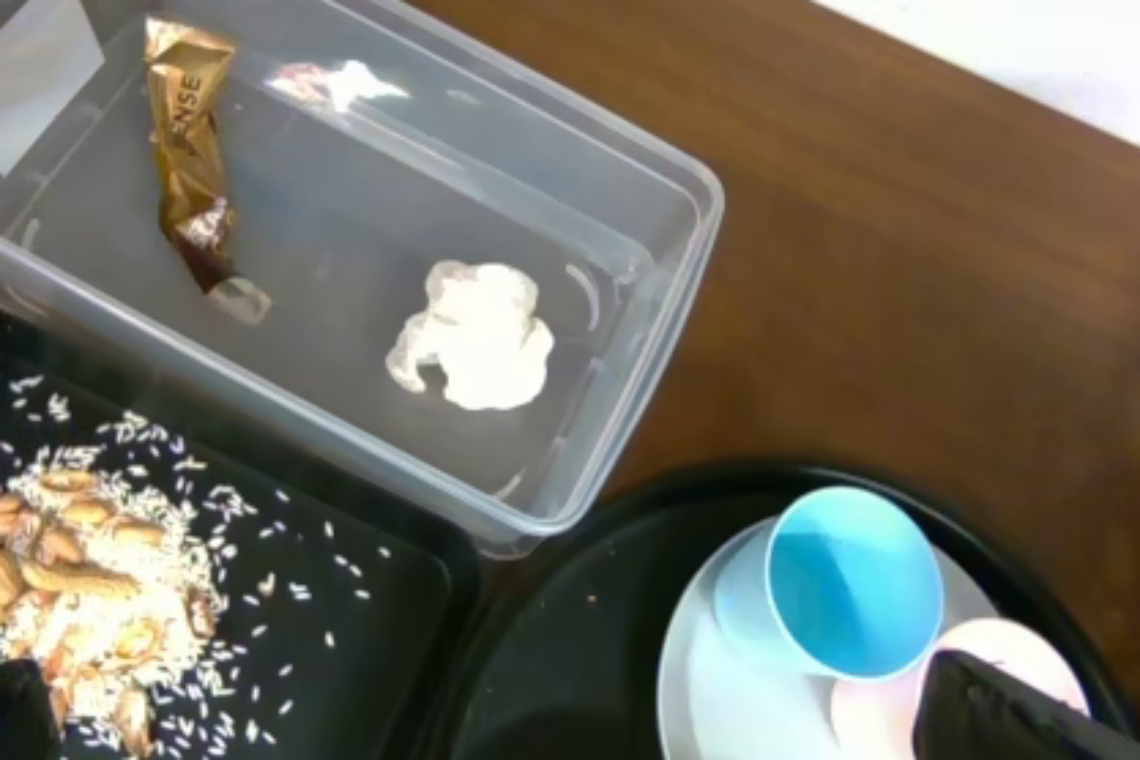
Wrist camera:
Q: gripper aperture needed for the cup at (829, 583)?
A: ~9.1 cm
